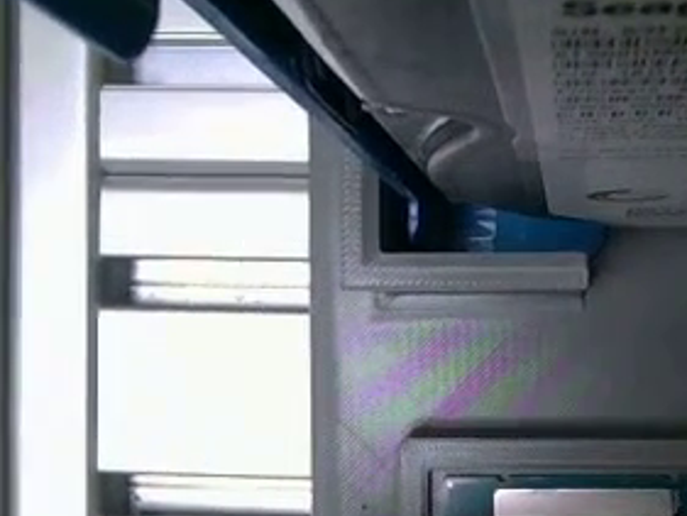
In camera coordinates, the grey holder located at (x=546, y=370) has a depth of 159 millimeters.
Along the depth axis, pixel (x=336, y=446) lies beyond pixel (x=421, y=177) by 41 millimeters.
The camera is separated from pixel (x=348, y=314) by 168 millimeters.
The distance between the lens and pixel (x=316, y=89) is 82 millimeters.
